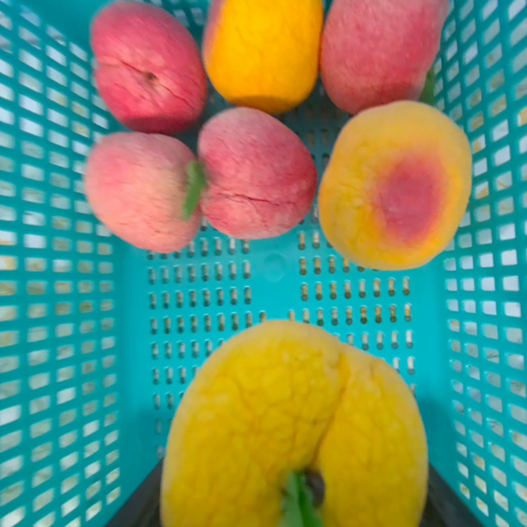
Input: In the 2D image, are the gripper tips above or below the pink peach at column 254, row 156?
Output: Below.
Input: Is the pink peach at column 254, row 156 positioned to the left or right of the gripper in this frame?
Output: Left.
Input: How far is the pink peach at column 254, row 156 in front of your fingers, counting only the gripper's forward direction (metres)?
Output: 0.095 metres.
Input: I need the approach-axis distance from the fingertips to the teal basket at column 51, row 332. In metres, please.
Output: 0.072 metres.
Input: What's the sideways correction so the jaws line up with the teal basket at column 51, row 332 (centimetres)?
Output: Left: 11.5 centimetres.
